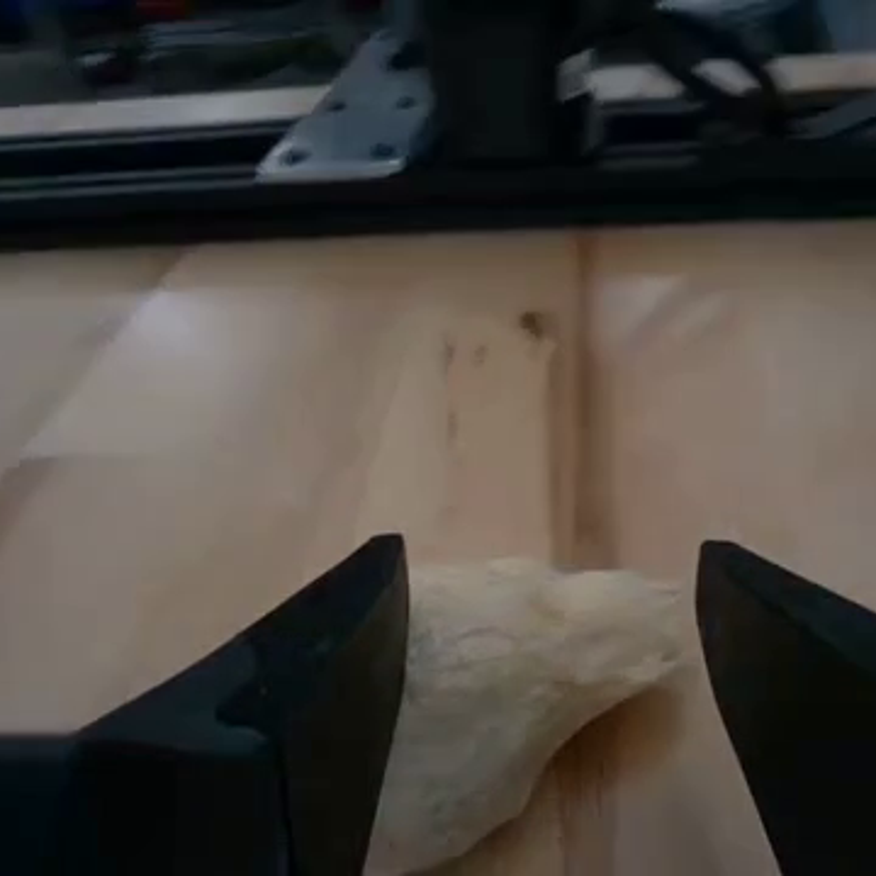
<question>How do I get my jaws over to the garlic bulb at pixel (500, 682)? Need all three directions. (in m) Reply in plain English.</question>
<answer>For the jaws to reach the garlic bulb at pixel (500, 682), they need to travel 0.009m left, 0.014m down and 0.003m back.</answer>
